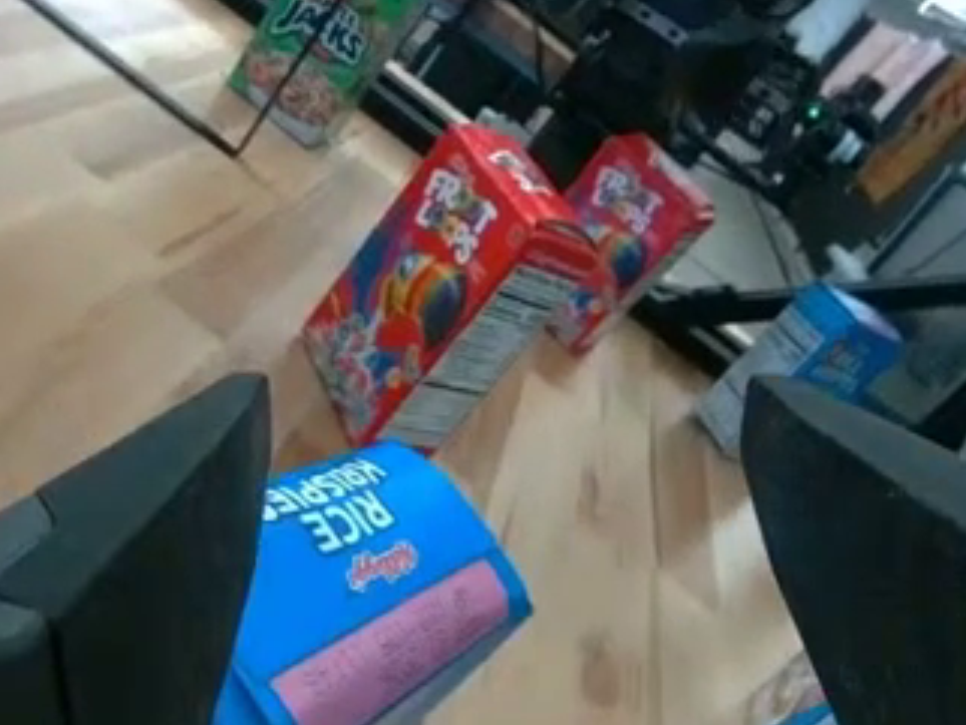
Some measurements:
**What depth direction, closer to the camera or farther from it, takes the blue box at (386, 603) to the red box at (467, 269)?**
Farther

**Looking from the blue box at (386, 603) in the image, is the red box at (467, 269) up or down?**
Up

**For the gripper to line itself up with the blue box at (386, 603), does it need to move left or right?**
Left

